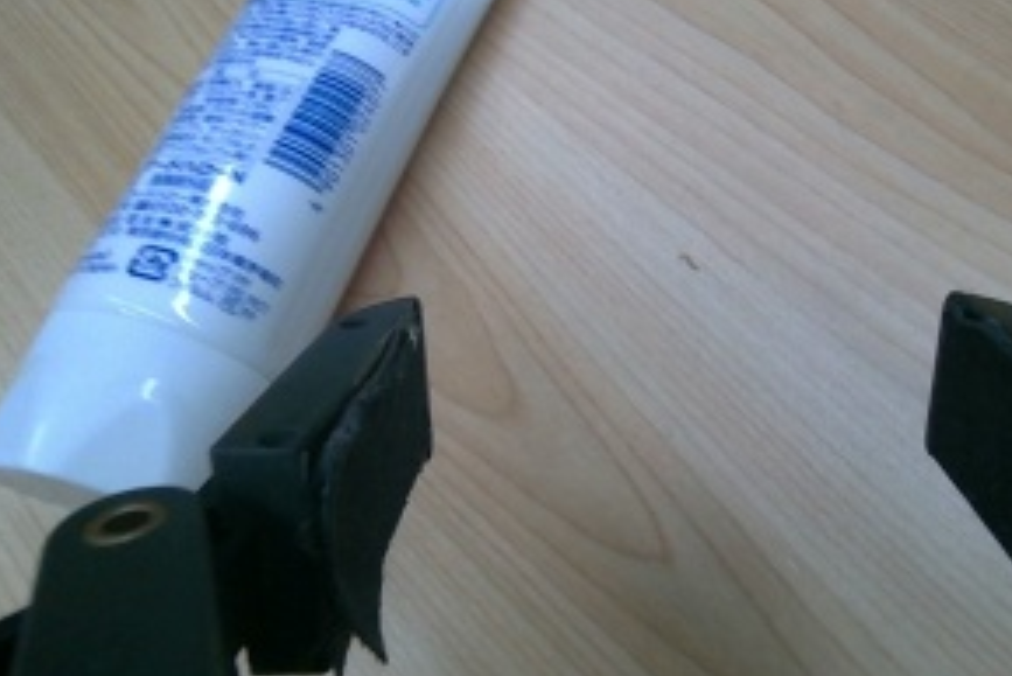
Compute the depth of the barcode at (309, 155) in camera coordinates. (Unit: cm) 14 cm
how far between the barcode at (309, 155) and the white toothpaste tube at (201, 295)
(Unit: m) 0.03 m
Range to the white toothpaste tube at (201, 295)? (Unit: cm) 12 cm
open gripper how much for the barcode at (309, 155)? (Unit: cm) 1 cm
